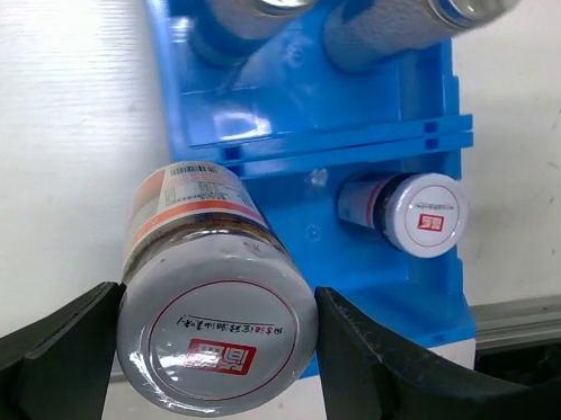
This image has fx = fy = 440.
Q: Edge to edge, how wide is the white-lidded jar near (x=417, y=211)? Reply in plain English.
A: The physical width of the white-lidded jar near (x=417, y=211) comes out to 5.6 cm.
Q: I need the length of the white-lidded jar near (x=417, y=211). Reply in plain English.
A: The estimated length of the white-lidded jar near (x=417, y=211) is 10.1 cm.
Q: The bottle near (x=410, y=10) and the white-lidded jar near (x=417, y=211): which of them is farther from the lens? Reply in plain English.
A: Between the bottle near (x=410, y=10) and the white-lidded jar near (x=417, y=211), the greater distance from the camera belongs to the white-lidded jar.
